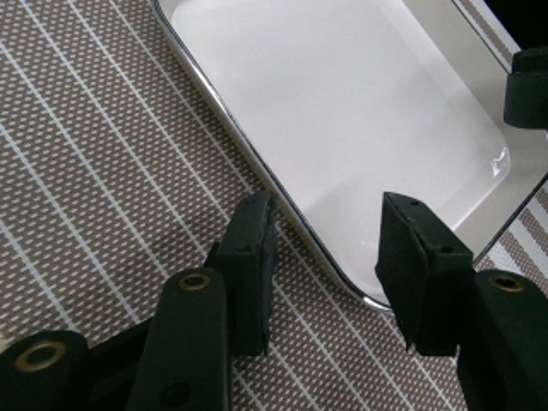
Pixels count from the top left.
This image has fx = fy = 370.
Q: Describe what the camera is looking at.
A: A shiny white tray with a dark rim lies on a brown-grey woven surface with pale stripes. Two black gripper fingers reach in from the bottom of the view, close to one corner of the tray. The tray looks empty in the part that can be seen.
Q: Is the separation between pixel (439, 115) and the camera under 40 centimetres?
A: yep
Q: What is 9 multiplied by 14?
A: 126
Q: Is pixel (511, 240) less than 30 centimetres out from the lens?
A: yep
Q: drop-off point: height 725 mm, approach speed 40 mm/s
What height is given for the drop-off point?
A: 725 mm
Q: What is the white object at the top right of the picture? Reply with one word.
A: Tray
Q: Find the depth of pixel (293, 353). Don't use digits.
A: eleven centimetres
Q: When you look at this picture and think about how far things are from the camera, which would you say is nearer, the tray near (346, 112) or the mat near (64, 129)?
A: the mat
